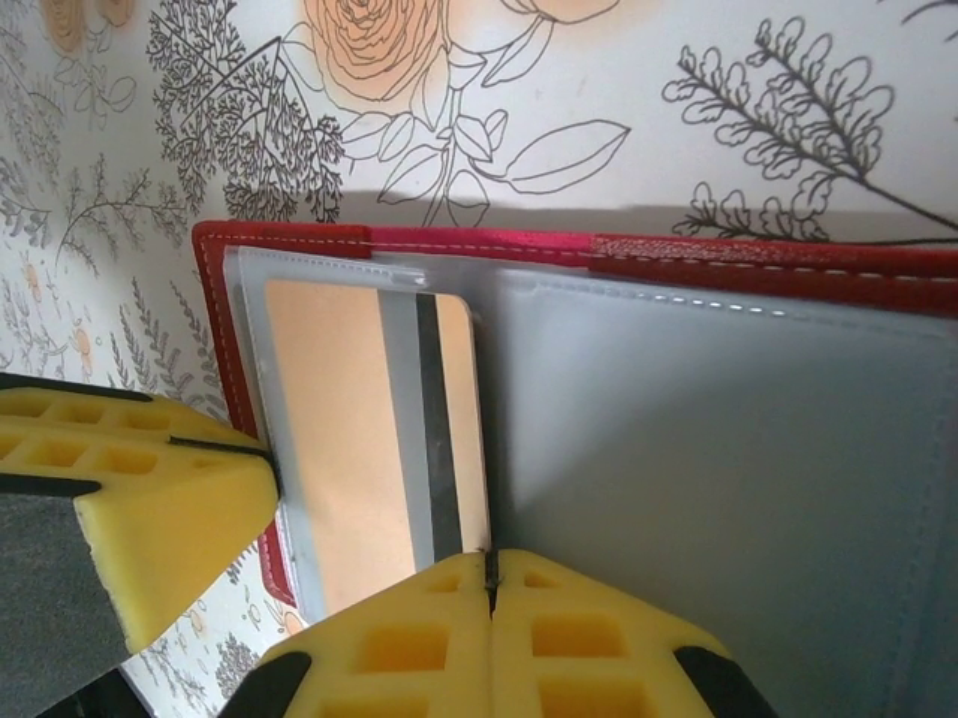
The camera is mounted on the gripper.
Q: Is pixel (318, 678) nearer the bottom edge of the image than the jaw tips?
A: yes
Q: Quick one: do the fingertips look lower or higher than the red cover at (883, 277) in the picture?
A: lower
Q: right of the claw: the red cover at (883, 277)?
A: yes
